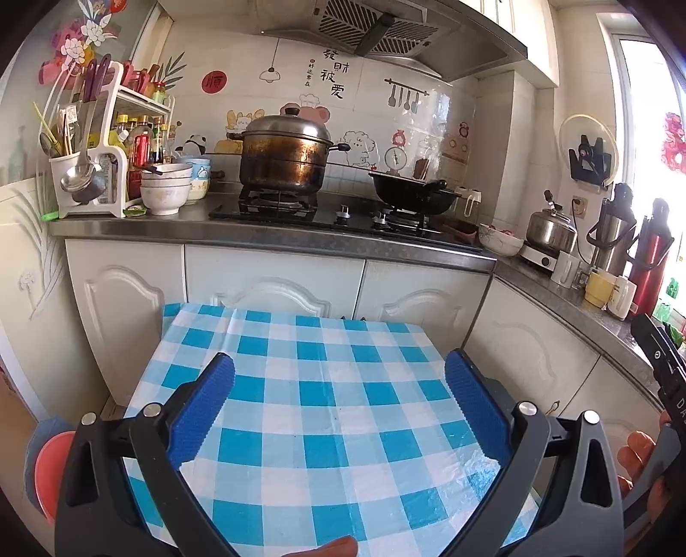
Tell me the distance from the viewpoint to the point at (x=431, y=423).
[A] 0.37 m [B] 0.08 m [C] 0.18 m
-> [A] 0.37 m
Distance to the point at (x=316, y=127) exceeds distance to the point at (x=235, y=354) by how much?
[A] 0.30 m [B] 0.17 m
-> [B] 0.17 m
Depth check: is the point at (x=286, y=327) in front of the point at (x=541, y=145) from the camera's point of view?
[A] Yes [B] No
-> [A] Yes
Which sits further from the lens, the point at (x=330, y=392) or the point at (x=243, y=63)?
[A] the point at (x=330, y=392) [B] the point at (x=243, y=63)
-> [B] the point at (x=243, y=63)
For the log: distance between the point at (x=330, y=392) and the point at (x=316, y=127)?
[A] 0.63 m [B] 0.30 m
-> [A] 0.63 m
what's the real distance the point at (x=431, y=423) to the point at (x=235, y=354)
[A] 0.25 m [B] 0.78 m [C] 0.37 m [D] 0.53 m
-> [C] 0.37 m
